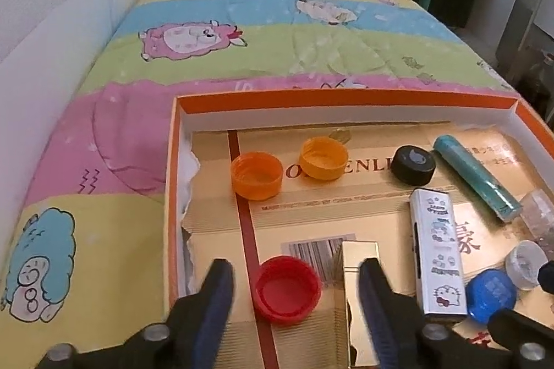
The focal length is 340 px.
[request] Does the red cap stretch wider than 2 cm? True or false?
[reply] True.
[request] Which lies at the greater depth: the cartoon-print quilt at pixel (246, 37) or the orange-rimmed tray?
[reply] That's the cartoon-print quilt.
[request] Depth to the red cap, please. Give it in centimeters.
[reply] I'd say 14.6 cm.
